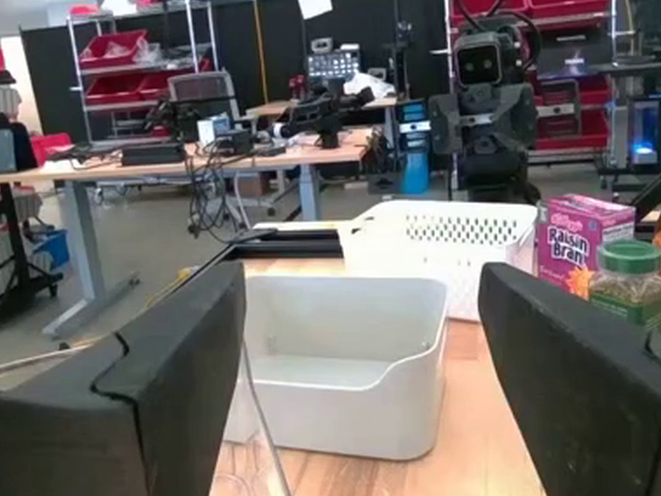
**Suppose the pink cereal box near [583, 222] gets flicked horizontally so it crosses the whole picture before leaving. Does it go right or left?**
left

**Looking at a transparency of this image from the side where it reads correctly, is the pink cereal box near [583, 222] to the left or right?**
right

